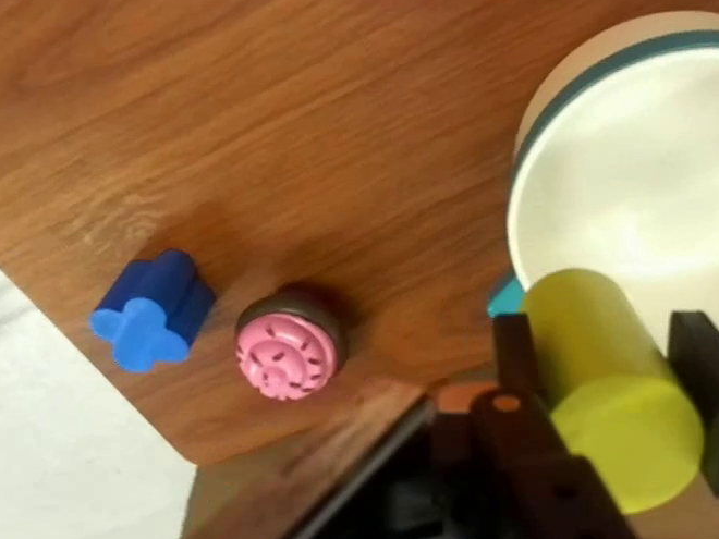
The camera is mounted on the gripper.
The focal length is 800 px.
By how much does the camera's distance to the spot at pixel (324, 396) exceed its distance to the pot at (697, 172)? A rough figure will do. Depth difference is 105 millimeters.
closer to camera: the yellow cylinder at (616, 386) or the spot at pixel (361, 14)? The yellow cylinder at (616, 386), I think.
camera to the spot at pixel (288, 112) longer than camera to the spot at pixel (677, 408)? Reply YES or NO. YES
